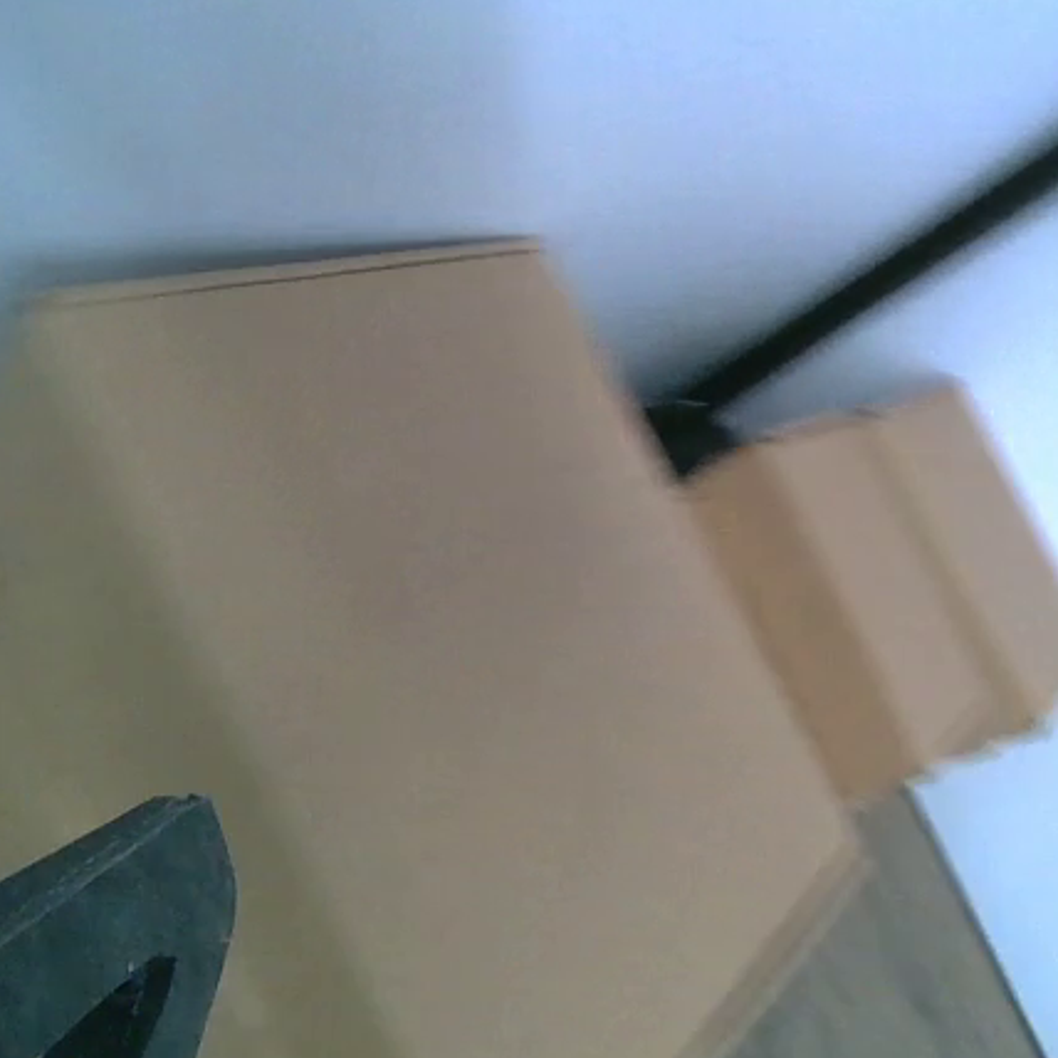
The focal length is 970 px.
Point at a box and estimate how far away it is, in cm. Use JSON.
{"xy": [901, 592], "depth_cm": 50.2}
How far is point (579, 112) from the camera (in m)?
0.297
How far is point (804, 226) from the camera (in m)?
0.503
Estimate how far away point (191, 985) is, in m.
0.088
